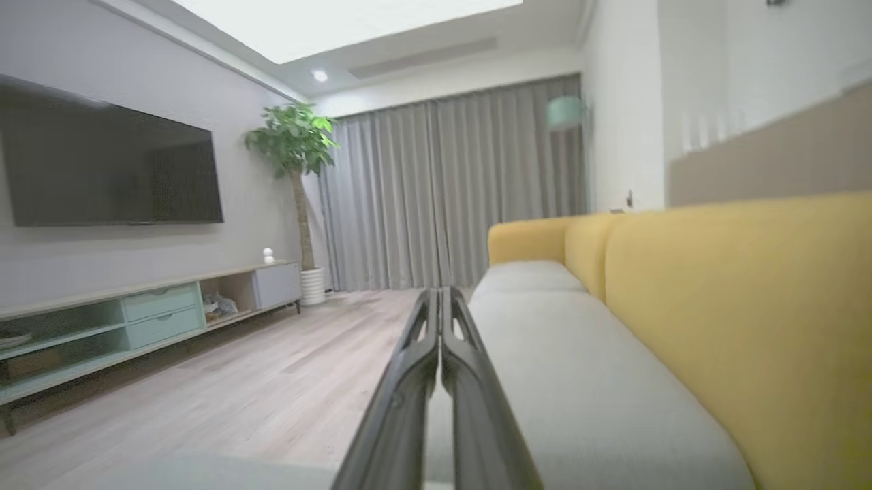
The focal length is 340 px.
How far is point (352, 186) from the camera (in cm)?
386.1
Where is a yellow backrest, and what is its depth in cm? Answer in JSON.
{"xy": [740, 278], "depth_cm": 52.5}
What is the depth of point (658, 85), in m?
1.48
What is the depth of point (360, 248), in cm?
395.2
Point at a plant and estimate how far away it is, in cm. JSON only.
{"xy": [291, 141], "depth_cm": 304.2}
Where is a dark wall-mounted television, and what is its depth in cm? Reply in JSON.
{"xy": [107, 165], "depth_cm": 185.0}
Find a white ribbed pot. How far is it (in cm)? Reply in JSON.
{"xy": [313, 276], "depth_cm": 327.4}
